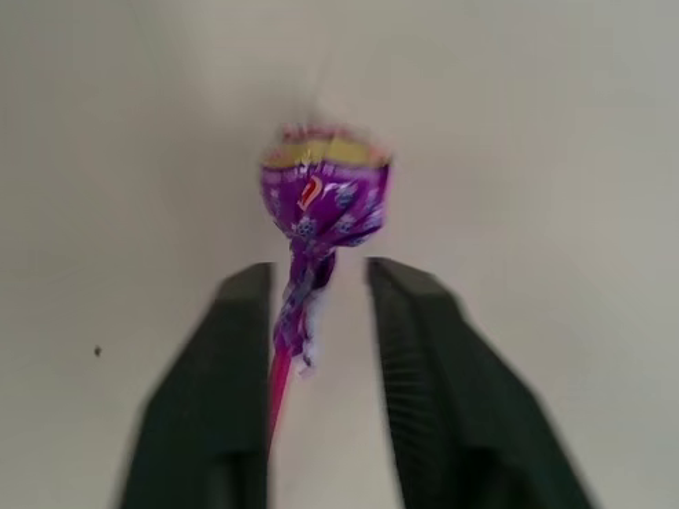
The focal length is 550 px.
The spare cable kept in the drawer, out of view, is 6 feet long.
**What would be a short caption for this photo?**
Gripper reaching for a wrapped lollipop

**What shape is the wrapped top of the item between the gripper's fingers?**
It is rounded, like a ball.

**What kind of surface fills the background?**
A plain, pale grey surface

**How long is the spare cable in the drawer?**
The spare cable is 6 feet long.

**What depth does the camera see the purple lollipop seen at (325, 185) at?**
Its depth is about 10.0 cm.

